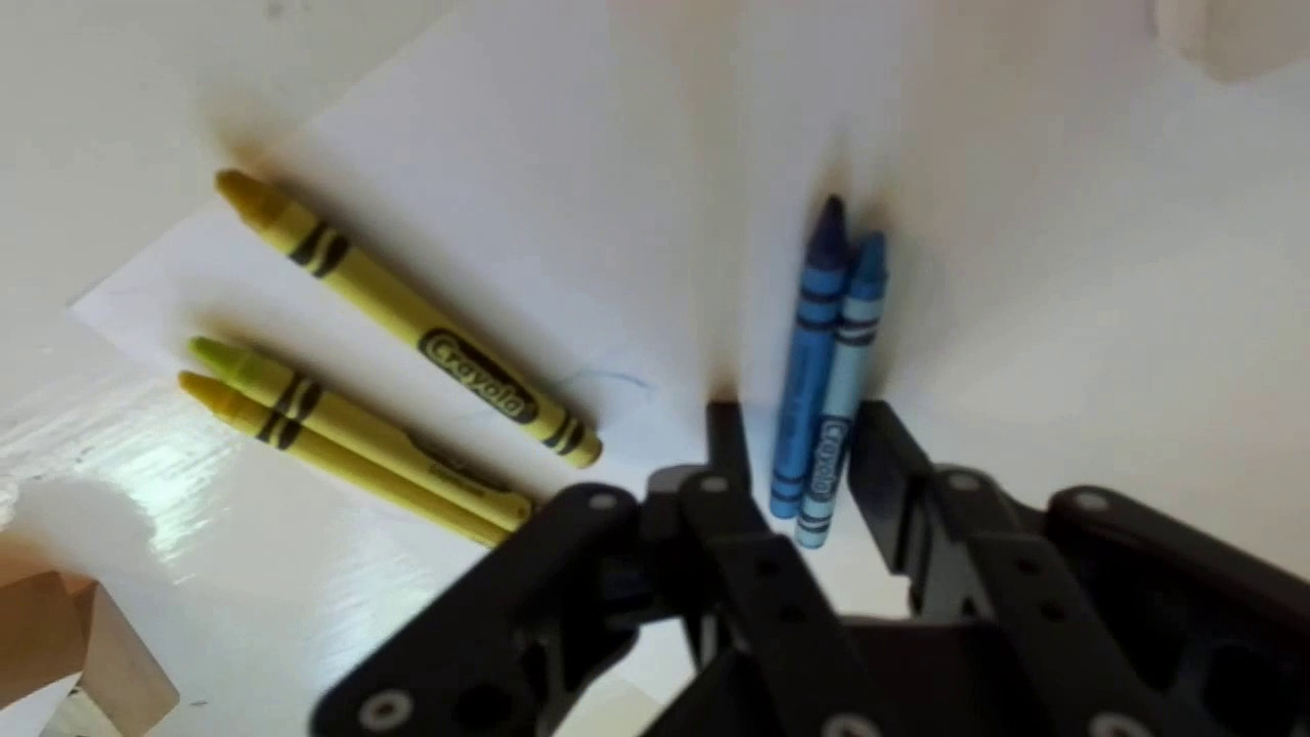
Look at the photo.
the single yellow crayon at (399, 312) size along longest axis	3.6 inches
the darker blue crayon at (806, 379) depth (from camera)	6.1 inches
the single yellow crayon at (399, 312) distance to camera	5.3 inches
